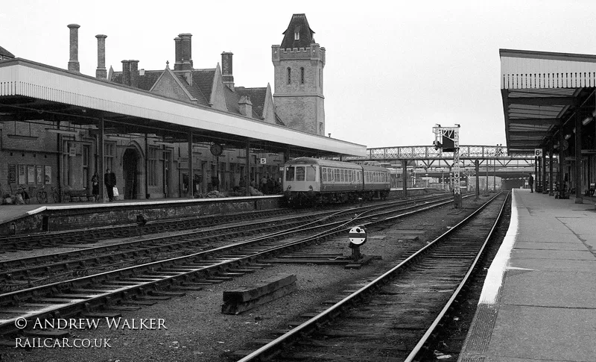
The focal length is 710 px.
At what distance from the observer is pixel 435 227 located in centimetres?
2520

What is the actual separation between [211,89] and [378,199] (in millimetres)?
16061

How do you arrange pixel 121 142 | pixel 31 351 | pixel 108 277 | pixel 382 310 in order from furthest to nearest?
pixel 121 142
pixel 108 277
pixel 382 310
pixel 31 351

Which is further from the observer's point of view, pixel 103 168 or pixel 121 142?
pixel 121 142

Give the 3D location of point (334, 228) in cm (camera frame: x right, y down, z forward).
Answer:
(118, 152, 2275)

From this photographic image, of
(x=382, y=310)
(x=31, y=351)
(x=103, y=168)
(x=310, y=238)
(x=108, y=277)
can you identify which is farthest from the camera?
(x=103, y=168)

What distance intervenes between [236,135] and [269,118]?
39.5 metres

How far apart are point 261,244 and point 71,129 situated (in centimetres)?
1647

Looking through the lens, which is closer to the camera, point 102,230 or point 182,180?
point 102,230

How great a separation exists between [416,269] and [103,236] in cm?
1034

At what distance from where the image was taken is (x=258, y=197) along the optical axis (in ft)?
122

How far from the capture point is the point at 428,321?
27.5 feet

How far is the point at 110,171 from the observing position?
3488 centimetres

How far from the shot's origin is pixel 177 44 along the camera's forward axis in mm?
59844

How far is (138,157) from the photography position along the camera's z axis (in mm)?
37375

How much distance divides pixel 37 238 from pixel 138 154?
19.2 metres

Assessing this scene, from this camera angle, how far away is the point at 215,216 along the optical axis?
95.6 feet

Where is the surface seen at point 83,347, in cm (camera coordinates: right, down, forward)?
(-212, 165, 705)

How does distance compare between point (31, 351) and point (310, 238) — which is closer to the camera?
point (31, 351)

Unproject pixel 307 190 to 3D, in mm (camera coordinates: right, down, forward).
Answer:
(505, 525, 38594)

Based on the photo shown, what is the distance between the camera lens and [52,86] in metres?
21.2

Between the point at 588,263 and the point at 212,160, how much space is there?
111 feet

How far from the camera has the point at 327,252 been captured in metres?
16.4
